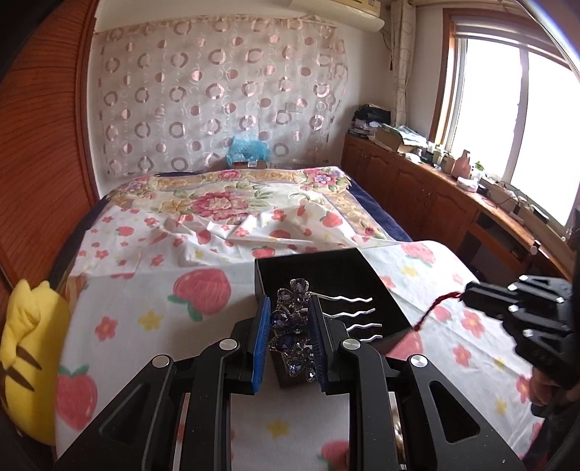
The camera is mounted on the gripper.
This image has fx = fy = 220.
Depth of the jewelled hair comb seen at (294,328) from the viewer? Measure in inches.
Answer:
That's 4.7 inches.
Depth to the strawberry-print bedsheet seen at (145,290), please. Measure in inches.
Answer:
I'd estimate 9.7 inches.
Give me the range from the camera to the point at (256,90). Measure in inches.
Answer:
61.4 inches.
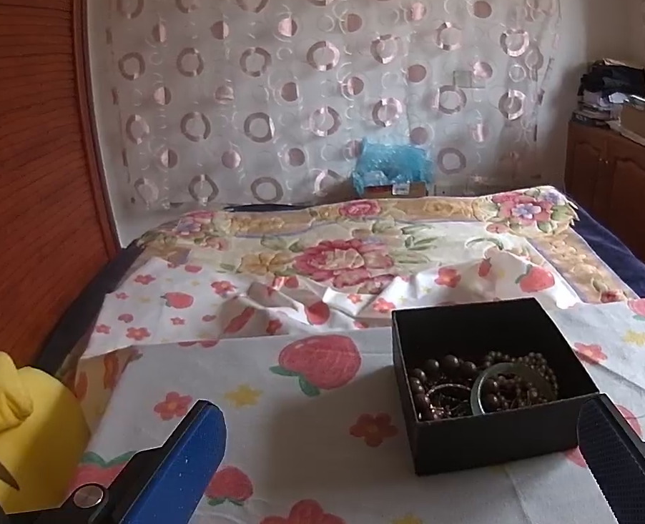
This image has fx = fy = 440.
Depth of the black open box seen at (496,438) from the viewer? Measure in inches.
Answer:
That's 9.9 inches.
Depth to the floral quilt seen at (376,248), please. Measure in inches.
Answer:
I'd estimate 49.1 inches.
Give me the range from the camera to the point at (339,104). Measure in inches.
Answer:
80.1 inches.
